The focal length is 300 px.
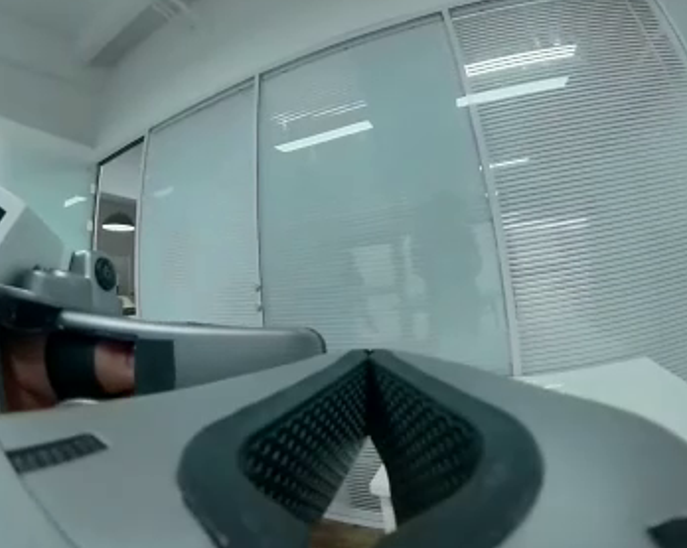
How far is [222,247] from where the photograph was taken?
150.7 cm

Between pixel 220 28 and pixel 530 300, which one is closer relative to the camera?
pixel 530 300

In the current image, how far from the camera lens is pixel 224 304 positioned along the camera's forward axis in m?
1.507

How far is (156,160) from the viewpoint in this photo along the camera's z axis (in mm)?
1770

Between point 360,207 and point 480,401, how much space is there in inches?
45.72

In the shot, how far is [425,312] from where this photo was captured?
112.4 cm

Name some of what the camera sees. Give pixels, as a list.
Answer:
- table (642, 397)

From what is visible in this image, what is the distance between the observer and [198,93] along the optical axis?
63.14 inches

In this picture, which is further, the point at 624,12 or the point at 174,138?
the point at 174,138

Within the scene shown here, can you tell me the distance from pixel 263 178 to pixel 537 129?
124.5cm

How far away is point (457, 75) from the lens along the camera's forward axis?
997mm

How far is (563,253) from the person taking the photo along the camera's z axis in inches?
35.70

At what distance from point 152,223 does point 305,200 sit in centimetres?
115.2

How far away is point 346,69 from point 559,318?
1.403 metres

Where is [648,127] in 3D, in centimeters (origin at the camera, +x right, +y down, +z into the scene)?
(116.3, -48.1, 70.1)

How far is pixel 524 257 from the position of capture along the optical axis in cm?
96.8

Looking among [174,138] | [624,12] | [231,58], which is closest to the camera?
[624,12]

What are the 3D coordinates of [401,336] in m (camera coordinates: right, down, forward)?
(0.220, 0.244, 1.166)
